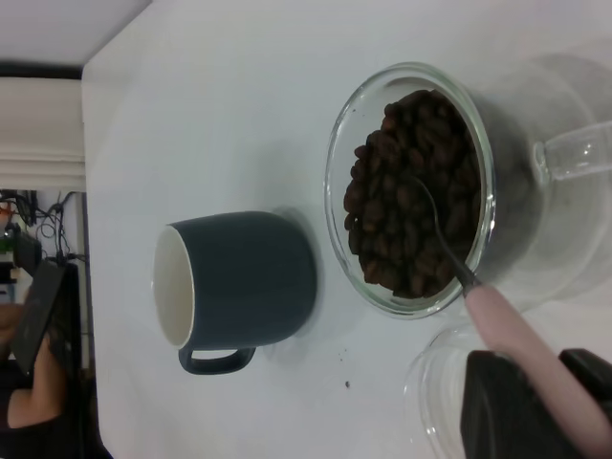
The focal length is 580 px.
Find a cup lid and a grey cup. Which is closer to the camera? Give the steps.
Cup lid: at (436, 391), depth ≈ 30.3 cm
Grey cup: at (239, 278), depth ≈ 35.3 cm
Depths: 30.3 < 35.3
Answer: cup lid
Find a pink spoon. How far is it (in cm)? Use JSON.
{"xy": [517, 329], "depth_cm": 12.2}
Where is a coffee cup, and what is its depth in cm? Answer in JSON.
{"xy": [410, 191], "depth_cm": 21.1}
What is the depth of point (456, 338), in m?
0.289
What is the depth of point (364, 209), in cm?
22.8
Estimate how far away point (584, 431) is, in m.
0.110
